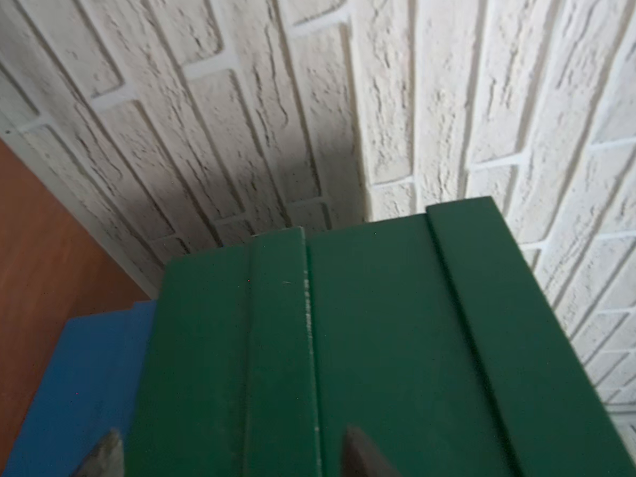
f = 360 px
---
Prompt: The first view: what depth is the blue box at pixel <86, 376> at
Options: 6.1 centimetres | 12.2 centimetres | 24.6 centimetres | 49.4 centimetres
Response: 24.6 centimetres

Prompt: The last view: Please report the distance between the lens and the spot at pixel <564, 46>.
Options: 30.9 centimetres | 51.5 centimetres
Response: 30.9 centimetres

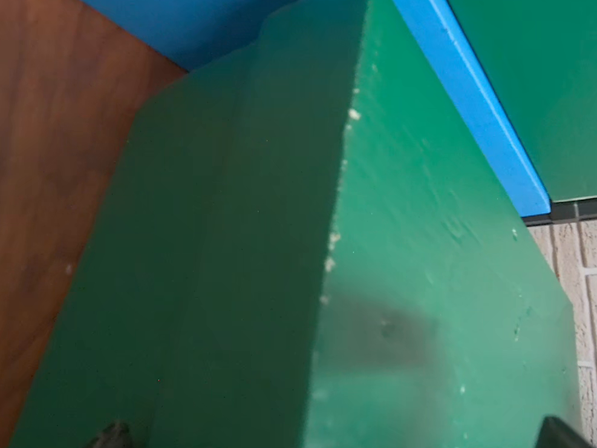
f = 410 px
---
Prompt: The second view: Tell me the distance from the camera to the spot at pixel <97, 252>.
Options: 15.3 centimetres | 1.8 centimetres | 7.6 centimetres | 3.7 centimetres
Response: 15.3 centimetres

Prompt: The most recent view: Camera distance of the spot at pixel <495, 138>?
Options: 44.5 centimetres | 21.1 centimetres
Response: 21.1 centimetres

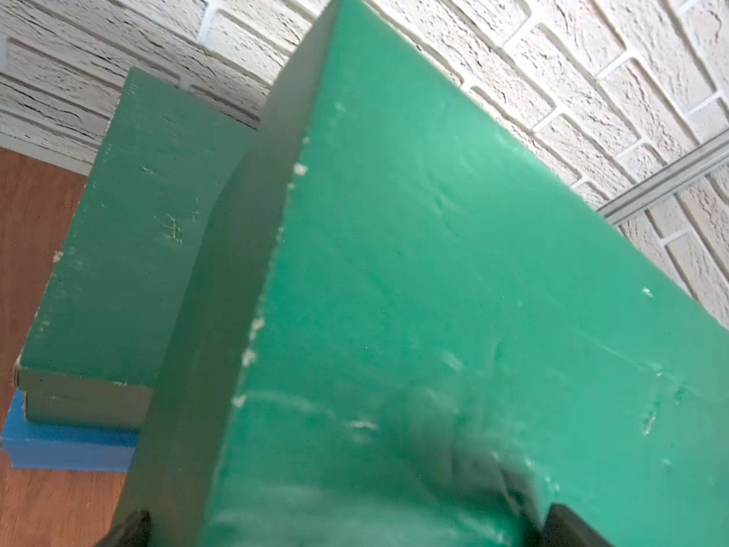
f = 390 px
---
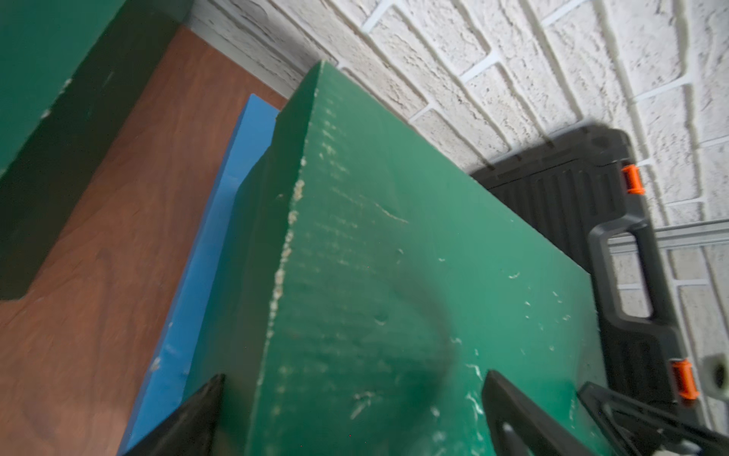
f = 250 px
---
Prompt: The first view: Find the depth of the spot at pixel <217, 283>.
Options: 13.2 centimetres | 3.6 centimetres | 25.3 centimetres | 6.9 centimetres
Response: 25.3 centimetres

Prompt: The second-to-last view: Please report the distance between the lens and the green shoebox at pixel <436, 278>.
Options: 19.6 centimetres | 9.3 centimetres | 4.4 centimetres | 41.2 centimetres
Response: 9.3 centimetres

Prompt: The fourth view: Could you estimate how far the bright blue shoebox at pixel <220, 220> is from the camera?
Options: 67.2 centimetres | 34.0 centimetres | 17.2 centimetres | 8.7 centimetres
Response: 17.2 centimetres

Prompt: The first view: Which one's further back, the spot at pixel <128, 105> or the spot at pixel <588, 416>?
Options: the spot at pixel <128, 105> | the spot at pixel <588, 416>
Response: the spot at pixel <128, 105>

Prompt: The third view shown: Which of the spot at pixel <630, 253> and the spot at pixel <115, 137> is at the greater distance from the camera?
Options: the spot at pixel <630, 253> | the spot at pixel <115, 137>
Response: the spot at pixel <115, 137>

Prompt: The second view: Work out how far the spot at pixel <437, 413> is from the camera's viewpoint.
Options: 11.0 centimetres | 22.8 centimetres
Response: 11.0 centimetres

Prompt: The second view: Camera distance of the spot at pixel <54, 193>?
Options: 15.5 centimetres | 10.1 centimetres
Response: 15.5 centimetres

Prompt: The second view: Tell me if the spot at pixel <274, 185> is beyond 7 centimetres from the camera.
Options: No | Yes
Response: Yes

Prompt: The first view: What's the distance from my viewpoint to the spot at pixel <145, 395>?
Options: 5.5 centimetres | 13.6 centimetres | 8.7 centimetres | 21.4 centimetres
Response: 21.4 centimetres

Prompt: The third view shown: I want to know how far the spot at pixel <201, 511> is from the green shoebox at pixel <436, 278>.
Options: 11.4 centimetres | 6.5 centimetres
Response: 6.5 centimetres

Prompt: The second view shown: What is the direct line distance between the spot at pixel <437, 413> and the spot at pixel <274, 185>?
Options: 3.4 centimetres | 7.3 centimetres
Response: 7.3 centimetres

